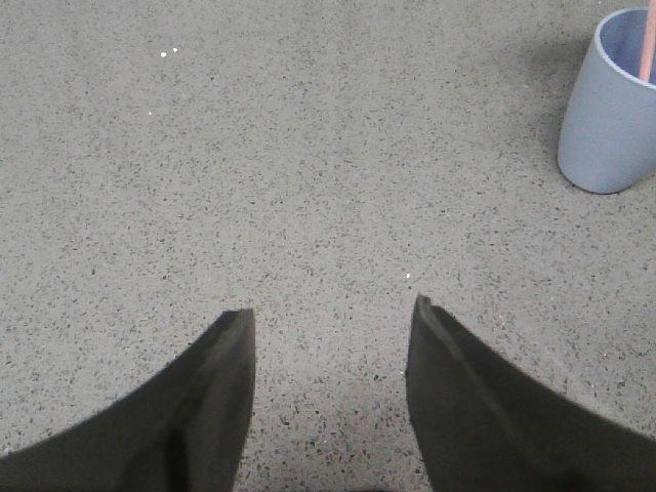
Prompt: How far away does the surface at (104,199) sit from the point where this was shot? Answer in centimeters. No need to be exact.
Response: 37 cm

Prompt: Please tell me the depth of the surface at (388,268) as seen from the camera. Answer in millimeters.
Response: 333 mm

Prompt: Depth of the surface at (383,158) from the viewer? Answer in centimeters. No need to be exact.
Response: 39 cm

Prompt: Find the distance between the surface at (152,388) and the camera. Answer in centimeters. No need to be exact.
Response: 8 cm

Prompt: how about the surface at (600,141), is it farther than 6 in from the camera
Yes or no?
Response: yes

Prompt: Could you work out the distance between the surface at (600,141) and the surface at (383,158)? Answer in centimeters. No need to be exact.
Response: 14 cm

